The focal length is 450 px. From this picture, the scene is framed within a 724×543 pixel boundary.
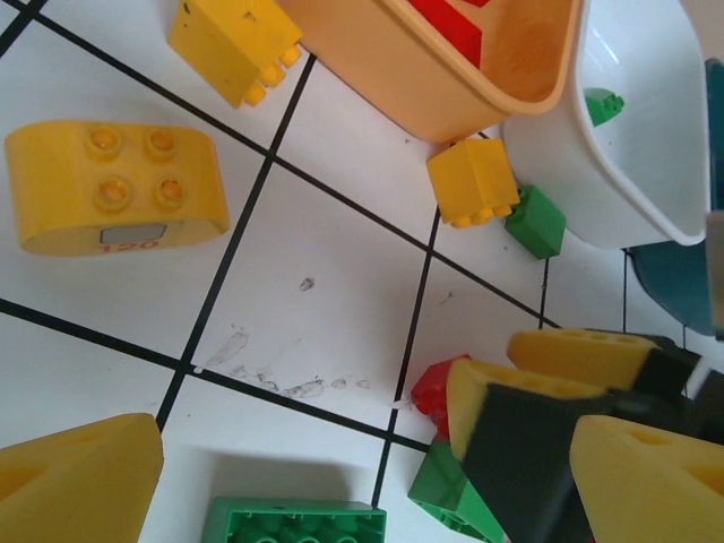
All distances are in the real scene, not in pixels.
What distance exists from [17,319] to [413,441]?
16.8 centimetres

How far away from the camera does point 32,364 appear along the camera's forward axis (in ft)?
0.464

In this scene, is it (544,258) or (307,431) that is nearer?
(307,431)

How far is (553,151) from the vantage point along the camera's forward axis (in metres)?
0.268

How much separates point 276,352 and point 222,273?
40mm

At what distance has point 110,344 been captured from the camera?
154 mm

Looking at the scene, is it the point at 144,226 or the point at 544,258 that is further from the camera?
the point at 544,258

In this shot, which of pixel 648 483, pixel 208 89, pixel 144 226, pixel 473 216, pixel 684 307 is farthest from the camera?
pixel 684 307

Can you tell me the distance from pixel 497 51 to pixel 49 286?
294 millimetres

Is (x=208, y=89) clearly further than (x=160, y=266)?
Yes

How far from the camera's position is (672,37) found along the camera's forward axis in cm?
38.7

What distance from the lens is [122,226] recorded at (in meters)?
0.133

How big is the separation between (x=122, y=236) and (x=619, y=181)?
253mm

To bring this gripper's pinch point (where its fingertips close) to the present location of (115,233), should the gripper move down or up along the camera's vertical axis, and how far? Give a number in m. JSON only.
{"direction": "up", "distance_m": 0.047}

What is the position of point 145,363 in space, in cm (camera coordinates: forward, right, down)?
(15.9, -7.7, 3.2)

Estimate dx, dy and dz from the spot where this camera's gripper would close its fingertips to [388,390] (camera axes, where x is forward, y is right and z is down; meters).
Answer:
(0.120, 0.012, 0.022)

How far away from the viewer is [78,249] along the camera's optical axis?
0.146 metres

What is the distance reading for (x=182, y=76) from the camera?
0.189 meters

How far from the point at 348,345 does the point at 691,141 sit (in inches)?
13.01

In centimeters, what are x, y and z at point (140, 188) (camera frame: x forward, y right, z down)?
(13.4, -6.6, -2.6)

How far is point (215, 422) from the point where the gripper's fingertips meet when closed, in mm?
96

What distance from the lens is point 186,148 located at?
14.5cm

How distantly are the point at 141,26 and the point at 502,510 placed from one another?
0.232 meters

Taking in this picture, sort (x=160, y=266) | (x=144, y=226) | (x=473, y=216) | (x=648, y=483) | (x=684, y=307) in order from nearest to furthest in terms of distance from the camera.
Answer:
(x=648, y=483)
(x=144, y=226)
(x=160, y=266)
(x=473, y=216)
(x=684, y=307)

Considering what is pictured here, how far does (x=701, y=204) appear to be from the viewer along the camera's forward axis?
316mm

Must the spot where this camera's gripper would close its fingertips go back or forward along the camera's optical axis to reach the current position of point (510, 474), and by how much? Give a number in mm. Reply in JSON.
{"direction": "forward", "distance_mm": 54}

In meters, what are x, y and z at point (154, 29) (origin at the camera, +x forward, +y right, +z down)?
(0.186, -0.086, -0.103)
